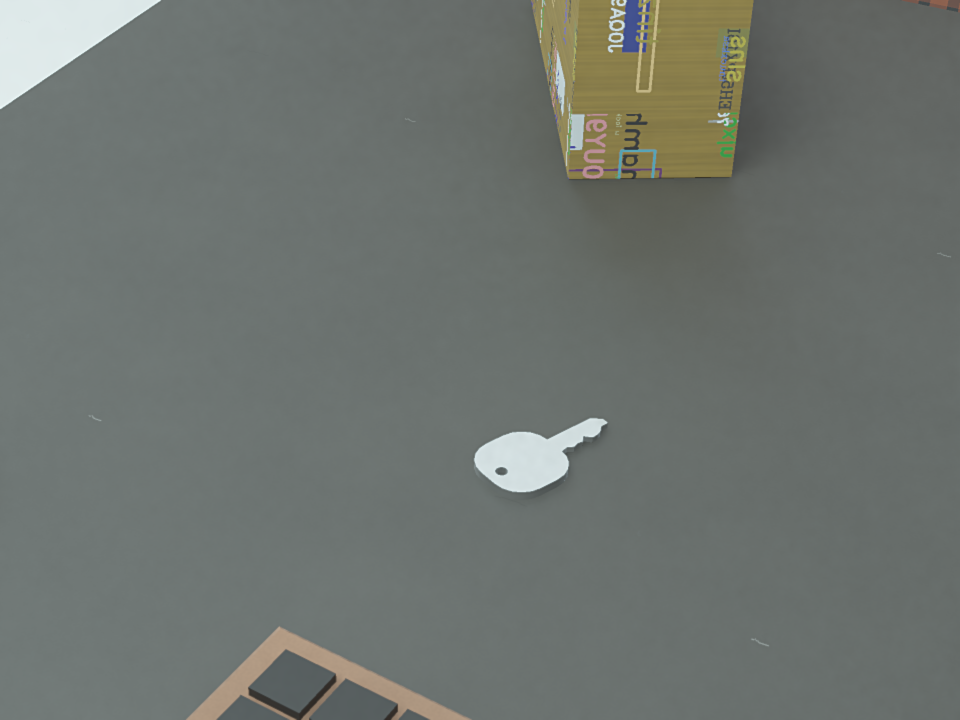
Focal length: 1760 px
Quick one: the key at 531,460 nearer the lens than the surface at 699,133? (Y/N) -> Y
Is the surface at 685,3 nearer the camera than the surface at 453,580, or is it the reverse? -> surface at 453,580
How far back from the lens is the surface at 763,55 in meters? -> 0.778
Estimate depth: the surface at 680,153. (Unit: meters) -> 0.682
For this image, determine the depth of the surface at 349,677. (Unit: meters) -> 0.454
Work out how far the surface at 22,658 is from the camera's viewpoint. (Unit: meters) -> 0.475
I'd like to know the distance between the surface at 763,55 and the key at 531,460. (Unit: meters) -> 0.308
